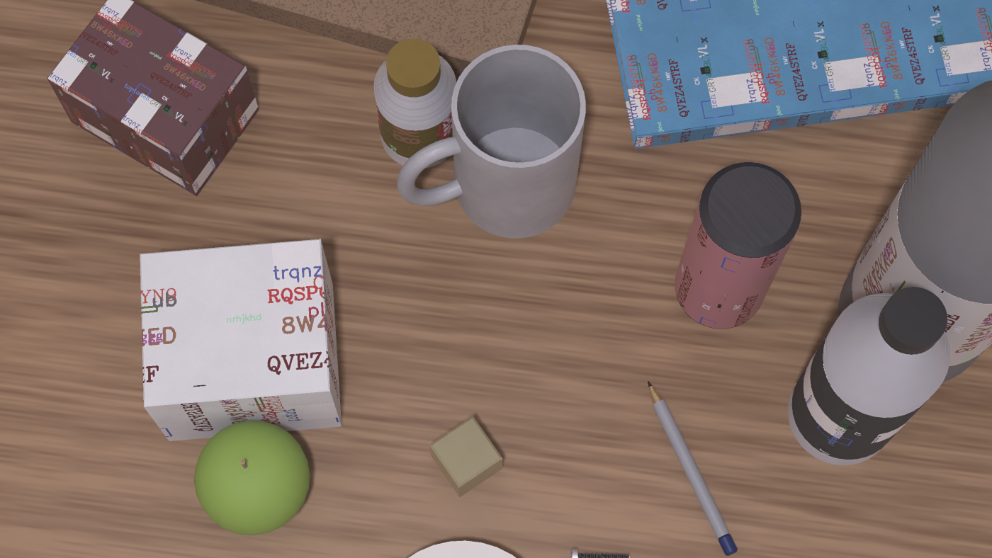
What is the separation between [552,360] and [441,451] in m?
0.092

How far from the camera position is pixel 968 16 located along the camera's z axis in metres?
1.067

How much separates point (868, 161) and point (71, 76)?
0.474 m

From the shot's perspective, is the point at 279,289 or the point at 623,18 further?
the point at 623,18

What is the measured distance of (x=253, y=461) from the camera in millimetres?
936

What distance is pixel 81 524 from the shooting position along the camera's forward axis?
98.3cm

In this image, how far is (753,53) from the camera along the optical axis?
1.059 meters

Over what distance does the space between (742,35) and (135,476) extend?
0.446 m

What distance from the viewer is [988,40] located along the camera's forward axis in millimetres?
1062

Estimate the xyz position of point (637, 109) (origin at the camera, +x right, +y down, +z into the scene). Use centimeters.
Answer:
(8.5, -10.2, 104.6)

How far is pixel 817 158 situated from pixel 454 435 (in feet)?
0.930

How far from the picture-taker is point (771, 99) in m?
1.049

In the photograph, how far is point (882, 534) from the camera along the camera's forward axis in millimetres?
984

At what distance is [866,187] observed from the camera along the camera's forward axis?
1.051m

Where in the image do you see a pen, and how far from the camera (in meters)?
[692,473], 0.986 meters

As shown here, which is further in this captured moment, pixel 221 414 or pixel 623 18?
pixel 623 18

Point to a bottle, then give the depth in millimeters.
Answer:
(414, 99), 978 millimeters

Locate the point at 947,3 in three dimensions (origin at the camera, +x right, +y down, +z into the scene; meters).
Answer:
(0.276, -0.169, 1.070)
